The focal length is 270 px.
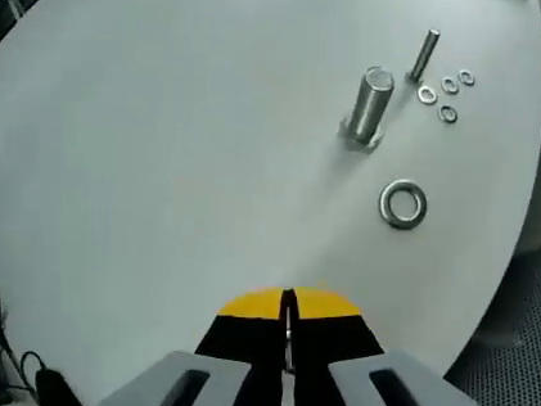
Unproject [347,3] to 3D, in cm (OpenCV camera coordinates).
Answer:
(8.5, -22.0, 23.5)

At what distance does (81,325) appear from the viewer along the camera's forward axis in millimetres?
182

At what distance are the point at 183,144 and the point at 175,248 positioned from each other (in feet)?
0.27

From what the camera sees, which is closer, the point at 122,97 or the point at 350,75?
the point at 350,75

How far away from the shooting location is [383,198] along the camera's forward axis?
0.596 feet

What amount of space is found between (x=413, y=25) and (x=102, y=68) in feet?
1.20

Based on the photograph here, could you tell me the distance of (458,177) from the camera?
17.8 centimetres

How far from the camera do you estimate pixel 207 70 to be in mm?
228

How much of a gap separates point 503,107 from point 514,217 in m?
0.11

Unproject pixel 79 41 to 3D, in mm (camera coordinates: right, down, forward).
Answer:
(-299, -230, 283)

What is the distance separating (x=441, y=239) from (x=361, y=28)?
0.21m

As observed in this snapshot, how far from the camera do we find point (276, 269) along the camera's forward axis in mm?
180

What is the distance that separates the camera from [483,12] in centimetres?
21.9

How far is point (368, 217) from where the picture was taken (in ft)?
0.59

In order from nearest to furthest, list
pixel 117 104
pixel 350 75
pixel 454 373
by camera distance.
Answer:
pixel 454 373
pixel 350 75
pixel 117 104

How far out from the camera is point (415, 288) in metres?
0.17

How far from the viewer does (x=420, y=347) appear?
153 mm

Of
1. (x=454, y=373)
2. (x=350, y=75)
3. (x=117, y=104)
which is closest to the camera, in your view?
(x=454, y=373)

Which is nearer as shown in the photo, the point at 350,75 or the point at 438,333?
the point at 438,333

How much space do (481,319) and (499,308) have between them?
22 mm

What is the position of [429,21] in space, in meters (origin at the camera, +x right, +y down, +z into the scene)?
(0.182, -0.201, 0.219)

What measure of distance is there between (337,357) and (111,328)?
196 millimetres

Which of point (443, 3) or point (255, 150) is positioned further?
point (443, 3)
